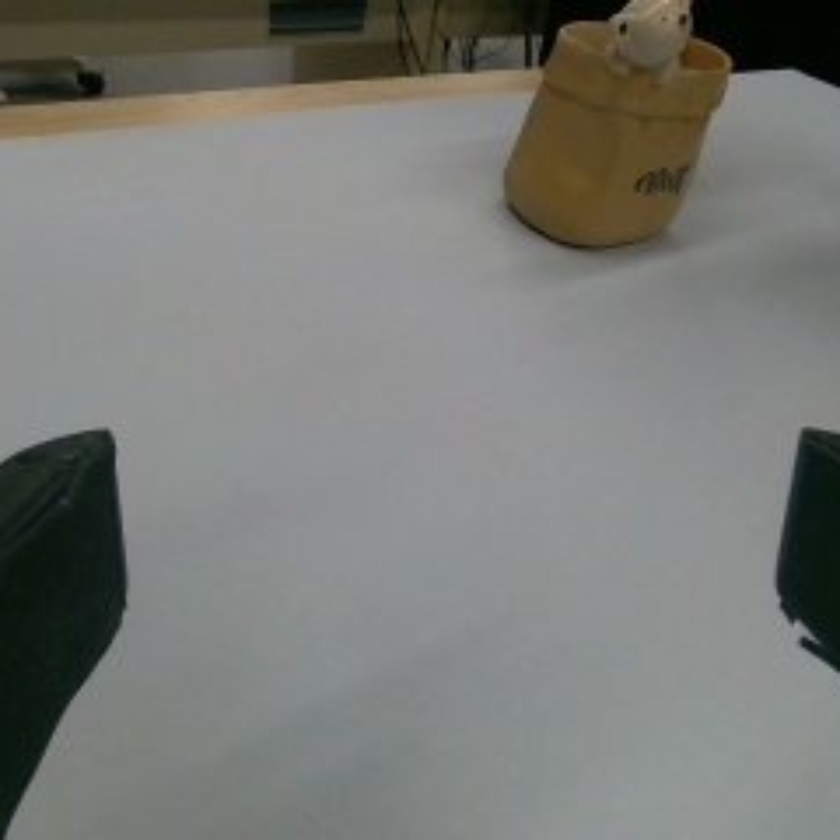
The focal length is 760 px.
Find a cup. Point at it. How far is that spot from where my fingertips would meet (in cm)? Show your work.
Where the fingertips would meet: at (433, 470), depth ≈ 11.4 cm
Cup: at (610, 159), depth ≈ 31.0 cm
Forward = object depth − fingertip depth = 31.0 − 11.4 = 19.6 cm
Right of the fingertips ≈ 8.9 cm
Down from the fingertips ≈ -11.4 cm
Straight-line distance = √(forward² + right² + down²) = √(19.6² + 8.9² + (-11.4)²) = 24.4 cm
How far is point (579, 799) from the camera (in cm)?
15.3
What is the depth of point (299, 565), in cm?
18.9
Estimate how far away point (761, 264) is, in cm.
34.9
